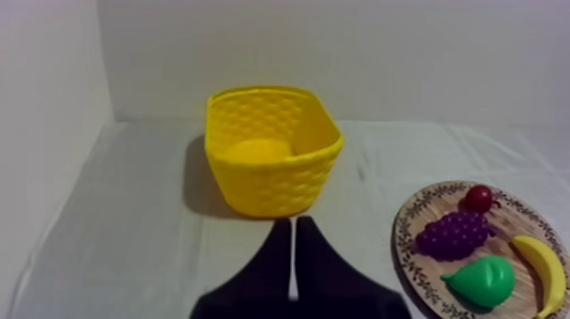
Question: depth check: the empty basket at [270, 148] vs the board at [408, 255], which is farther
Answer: the empty basket

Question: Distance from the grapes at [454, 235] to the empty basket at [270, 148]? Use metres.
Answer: 0.37 metres

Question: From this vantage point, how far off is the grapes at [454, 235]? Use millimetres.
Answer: 396 millimetres

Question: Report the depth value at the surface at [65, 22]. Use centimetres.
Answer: 44 centimetres

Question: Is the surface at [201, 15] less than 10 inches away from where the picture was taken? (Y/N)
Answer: N

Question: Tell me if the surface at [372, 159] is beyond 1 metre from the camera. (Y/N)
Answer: N

